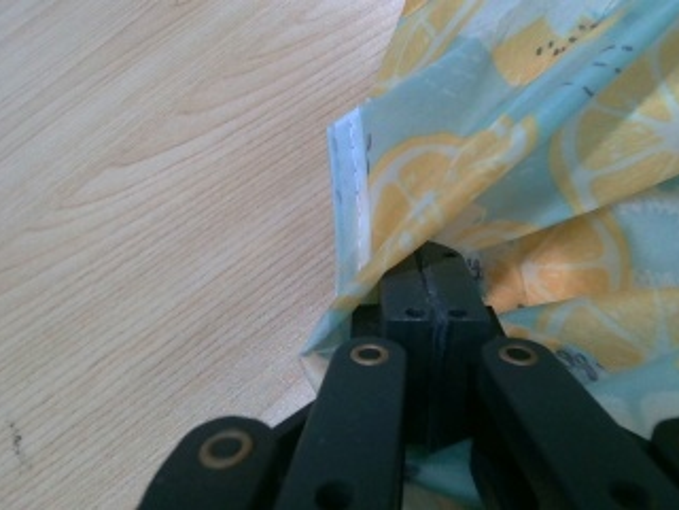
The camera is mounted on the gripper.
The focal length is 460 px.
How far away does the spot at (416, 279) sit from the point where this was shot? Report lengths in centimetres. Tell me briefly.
The distance between the lens and the spot at (416, 279) is 9.1 centimetres.

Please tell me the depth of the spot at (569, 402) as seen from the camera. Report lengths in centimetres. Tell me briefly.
The spot at (569, 402) is at a depth of 6.0 centimetres.

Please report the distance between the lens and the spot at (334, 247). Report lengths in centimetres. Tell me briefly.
The spot at (334, 247) has a depth from the camera of 13.1 centimetres.

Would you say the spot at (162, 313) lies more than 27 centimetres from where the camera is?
nope

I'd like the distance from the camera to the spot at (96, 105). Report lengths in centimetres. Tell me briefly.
The camera sees the spot at (96, 105) at a depth of 18.1 centimetres.

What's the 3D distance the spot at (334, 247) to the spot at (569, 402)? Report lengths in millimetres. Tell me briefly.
The 3D distance between the spot at (334, 247) and the spot at (569, 402) comes to 82 millimetres.

